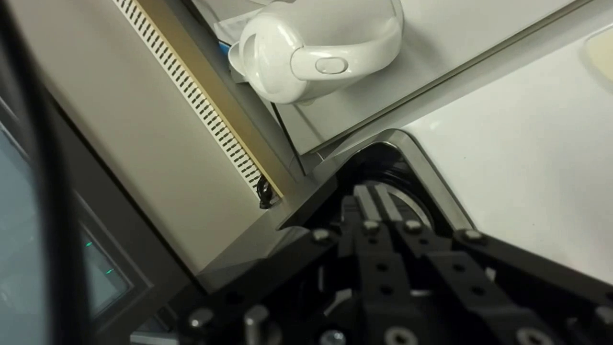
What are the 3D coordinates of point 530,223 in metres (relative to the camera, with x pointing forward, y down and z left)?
(0.437, 0.061, -0.277)

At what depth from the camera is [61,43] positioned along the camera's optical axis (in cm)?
61.6

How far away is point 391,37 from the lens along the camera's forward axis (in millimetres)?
427

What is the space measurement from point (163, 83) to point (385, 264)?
71.6cm

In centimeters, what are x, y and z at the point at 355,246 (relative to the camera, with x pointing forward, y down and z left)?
(12.1, 2.5, -1.6)

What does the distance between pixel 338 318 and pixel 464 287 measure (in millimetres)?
34

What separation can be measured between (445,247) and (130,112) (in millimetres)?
665

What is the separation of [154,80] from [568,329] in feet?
2.45

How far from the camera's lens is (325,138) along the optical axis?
0.76m

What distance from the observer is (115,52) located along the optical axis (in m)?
0.67

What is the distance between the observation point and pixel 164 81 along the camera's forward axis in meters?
0.71

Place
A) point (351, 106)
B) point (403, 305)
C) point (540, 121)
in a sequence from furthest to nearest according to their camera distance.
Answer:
point (351, 106) > point (540, 121) > point (403, 305)

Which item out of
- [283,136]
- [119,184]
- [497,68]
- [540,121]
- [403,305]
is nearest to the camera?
[403,305]

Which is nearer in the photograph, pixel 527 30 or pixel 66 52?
pixel 527 30

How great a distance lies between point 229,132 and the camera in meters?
0.71

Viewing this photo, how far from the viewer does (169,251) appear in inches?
24.32

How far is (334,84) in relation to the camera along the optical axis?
1.364ft

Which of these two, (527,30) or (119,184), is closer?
(527,30)

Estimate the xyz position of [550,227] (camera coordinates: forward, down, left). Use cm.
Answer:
(42.6, 6.5, -29.4)

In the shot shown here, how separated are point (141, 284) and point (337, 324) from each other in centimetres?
57.2

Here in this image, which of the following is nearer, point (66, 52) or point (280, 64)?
point (280, 64)

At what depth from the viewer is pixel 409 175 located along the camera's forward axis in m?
0.45

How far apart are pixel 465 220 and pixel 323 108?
375mm
